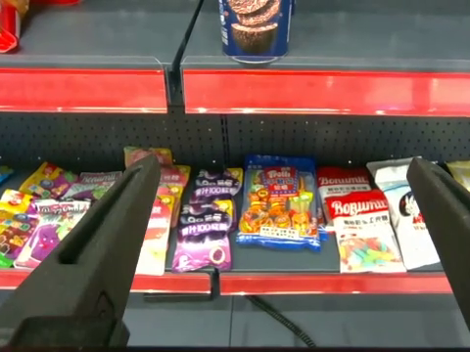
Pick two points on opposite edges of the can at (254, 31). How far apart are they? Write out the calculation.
Real size: about 6.2 cm
Endpoints: (221, 31), (289, 31)
Size in the image = 289 - 221 = 68 px
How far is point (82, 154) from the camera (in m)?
0.773
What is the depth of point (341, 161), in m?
0.788
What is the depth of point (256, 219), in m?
0.644
